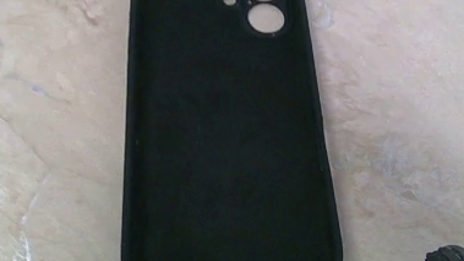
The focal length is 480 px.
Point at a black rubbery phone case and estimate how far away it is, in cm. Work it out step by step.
Location: (229, 219)
Edges: (126, 125), (323, 122)
Span in pixels = sqrt((323 - 126)**2 + (125 - 122)**2) = 197 px
Real span ~ 7.9 cm
Distance = focal length * real span / span in pixels = 480 * 7.9 / 197 = 19.2 cm
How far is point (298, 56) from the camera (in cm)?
20.7
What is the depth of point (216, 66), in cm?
20.3
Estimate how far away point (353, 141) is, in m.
0.193
